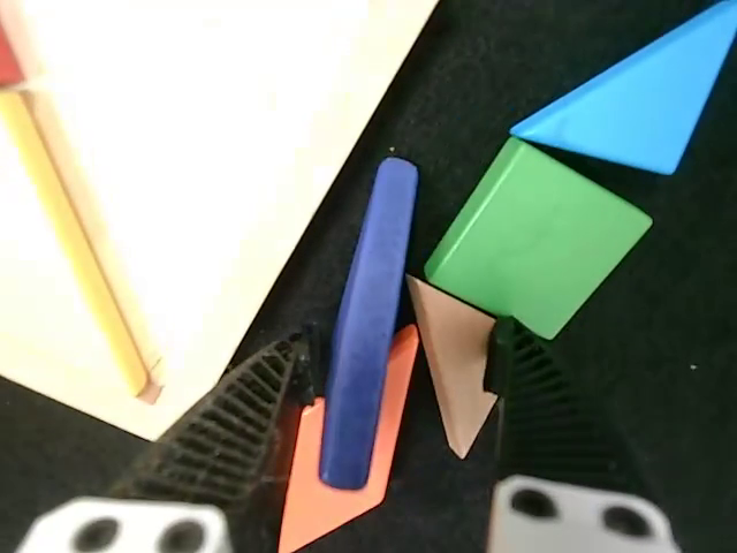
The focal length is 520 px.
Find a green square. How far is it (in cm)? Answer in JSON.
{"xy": [538, 235], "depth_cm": 11.2}
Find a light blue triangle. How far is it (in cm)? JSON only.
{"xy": [633, 115], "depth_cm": 10.3}
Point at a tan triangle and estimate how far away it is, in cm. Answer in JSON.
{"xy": [454, 331], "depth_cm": 12.1}
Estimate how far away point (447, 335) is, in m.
0.12
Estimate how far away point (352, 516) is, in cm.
13.6
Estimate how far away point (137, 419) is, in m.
0.13
